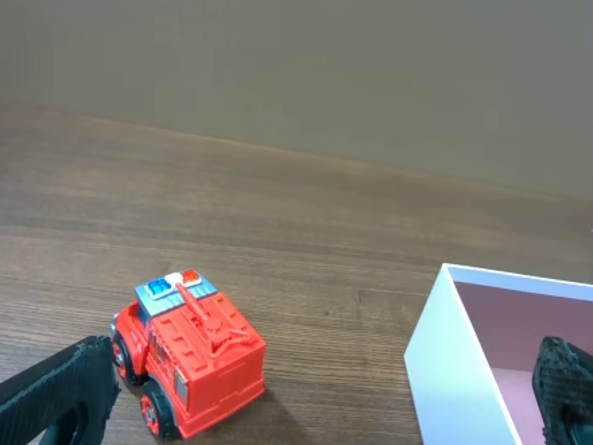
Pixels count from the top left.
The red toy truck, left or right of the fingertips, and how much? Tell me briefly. Roughly 6.2 centimetres left for the red toy truck.
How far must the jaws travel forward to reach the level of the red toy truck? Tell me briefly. The red toy truck is 8.0 centimetres ahead.
